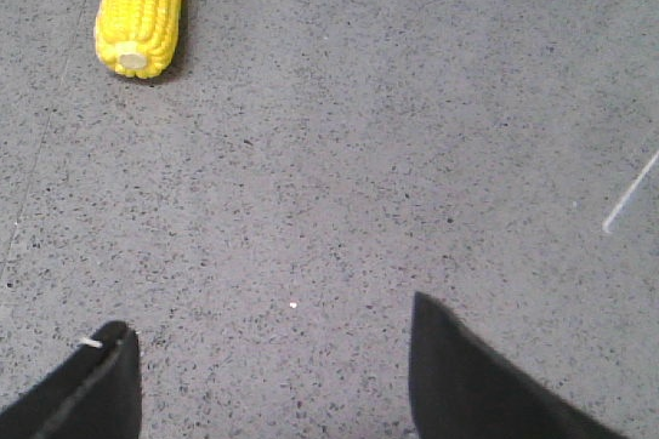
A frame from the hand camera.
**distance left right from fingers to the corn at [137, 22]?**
Should be 84 mm left.

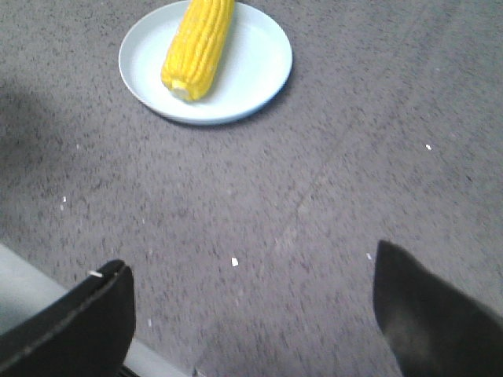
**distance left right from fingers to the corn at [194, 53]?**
Should be 58 mm left.

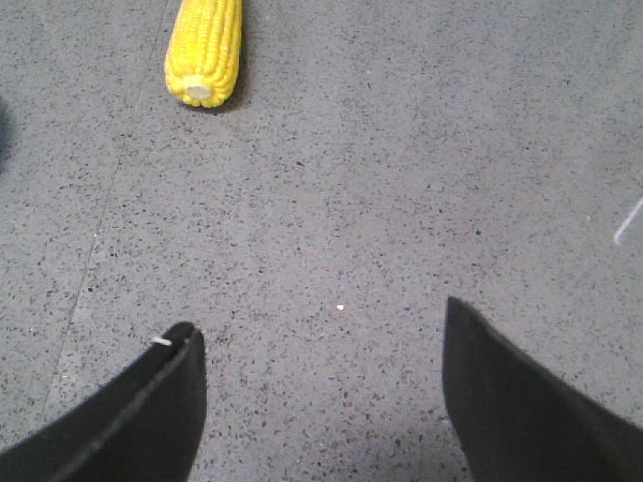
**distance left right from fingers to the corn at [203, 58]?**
Should be 84 mm left.

